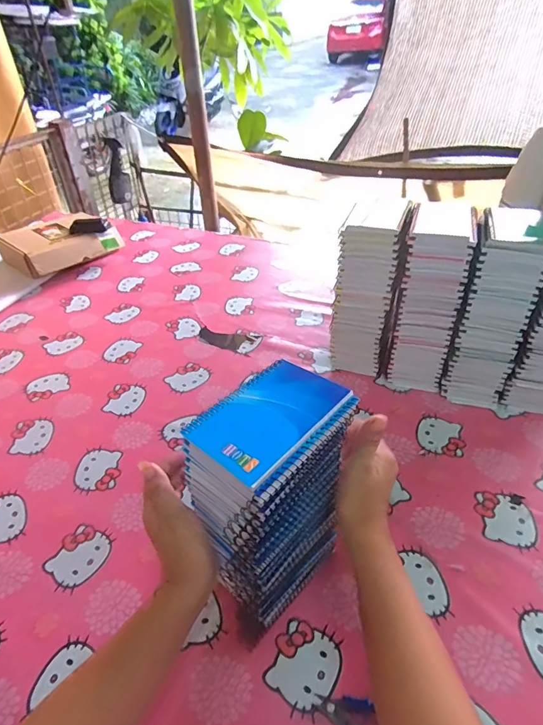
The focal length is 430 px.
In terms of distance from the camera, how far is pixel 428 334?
73.6 centimetres

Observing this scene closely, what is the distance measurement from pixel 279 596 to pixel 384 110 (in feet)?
5.410

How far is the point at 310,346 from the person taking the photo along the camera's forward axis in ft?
2.982

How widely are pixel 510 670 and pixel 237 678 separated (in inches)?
11.49

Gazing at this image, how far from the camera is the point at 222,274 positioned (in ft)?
3.801

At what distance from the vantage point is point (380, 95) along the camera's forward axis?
1.575 m

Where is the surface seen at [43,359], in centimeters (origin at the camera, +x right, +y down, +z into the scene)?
(-48.6, -0.4, 89.9)

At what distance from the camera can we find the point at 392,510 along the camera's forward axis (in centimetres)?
60.7

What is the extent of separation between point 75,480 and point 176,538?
36.2 cm

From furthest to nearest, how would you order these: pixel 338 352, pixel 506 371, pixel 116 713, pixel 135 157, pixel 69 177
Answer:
1. pixel 135 157
2. pixel 69 177
3. pixel 338 352
4. pixel 506 371
5. pixel 116 713

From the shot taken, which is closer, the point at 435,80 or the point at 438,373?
the point at 438,373

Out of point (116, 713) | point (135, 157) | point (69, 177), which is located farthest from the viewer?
point (135, 157)

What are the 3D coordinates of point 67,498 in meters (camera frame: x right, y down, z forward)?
(-0.309, 0.206, 0.632)

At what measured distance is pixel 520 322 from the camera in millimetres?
666

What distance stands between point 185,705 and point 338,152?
1775 millimetres

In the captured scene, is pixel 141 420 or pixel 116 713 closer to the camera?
pixel 116 713

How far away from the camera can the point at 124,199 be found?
1.986m

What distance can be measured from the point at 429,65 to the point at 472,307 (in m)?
1.214

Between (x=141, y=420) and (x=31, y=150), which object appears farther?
(x=31, y=150)

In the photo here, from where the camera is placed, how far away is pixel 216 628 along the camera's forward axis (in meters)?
0.493

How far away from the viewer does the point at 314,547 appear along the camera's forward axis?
483mm

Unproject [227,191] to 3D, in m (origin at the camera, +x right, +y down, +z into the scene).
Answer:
(-0.191, -0.722, 1.857)

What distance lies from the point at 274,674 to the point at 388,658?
7.40 inches
